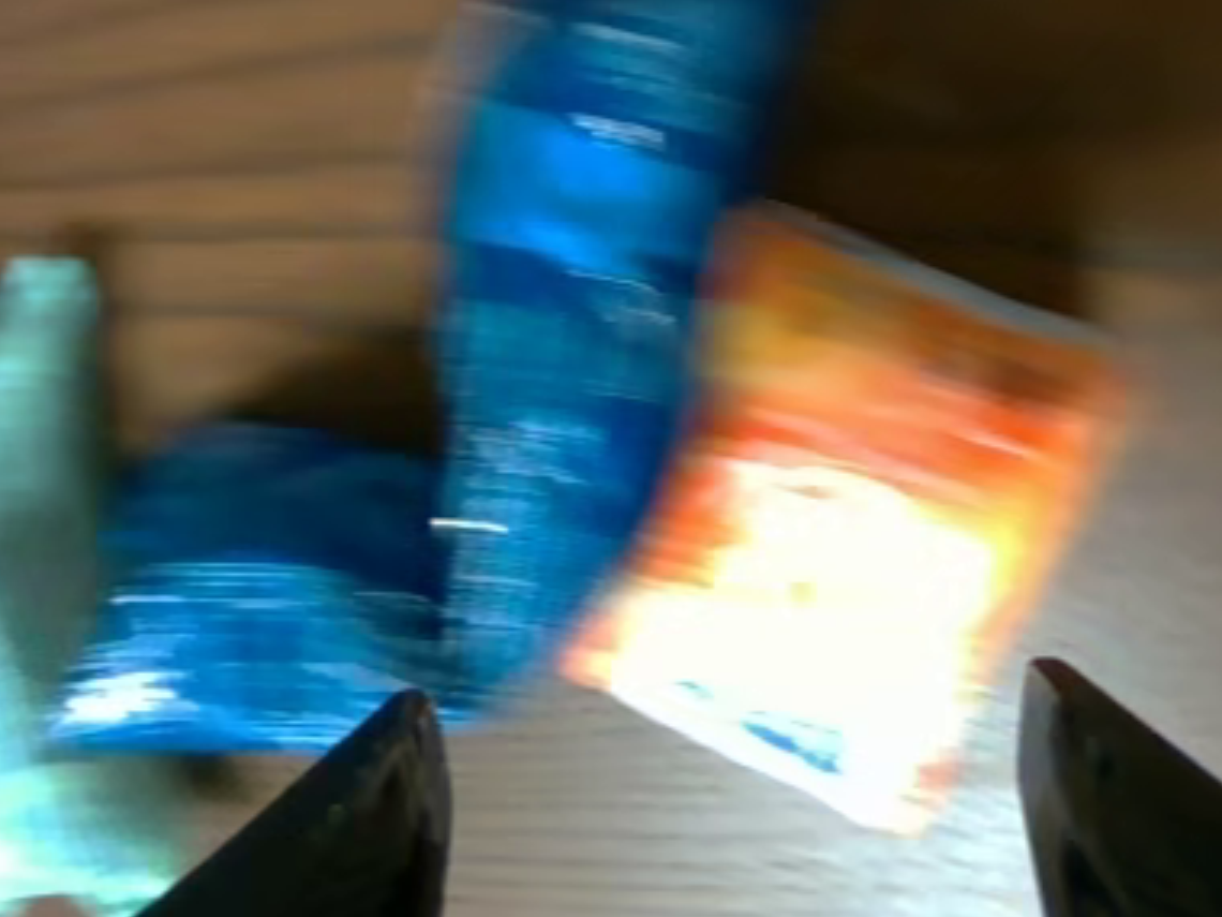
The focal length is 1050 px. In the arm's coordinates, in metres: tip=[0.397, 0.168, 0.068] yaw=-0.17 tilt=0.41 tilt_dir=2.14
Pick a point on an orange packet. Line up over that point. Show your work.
Orange packet: at (860, 522)
Going straight down, the gripper lands at: (798, 610)
Gap right in the image ≈ 0.007 m
Gap up in the image ≈ 0.012 m
Image right, in the arm's axes = (cos(yaw), sin(yaw)) = (cos(-0.17), sin(-0.17)) = (0.986, -0.169)
Image up, in the arm's axes = (-sin(yaw), cos(yaw)) = (0.169, 0.986)
Move = gap right × image right + gap up × image up = 0.007 × (0.986, -0.169) + 0.012 × (0.169, 0.986) = (0.009, 0.011) m
New position = tip + move = (0.397, 0.168) + (0.009, 0.011) = (0.406, 0.179) m
Distance to move = √(0.009² + 0.011²) = 0.014 m
Lined up already (within 0.02 m)? 0.014 < 0.02, so yes
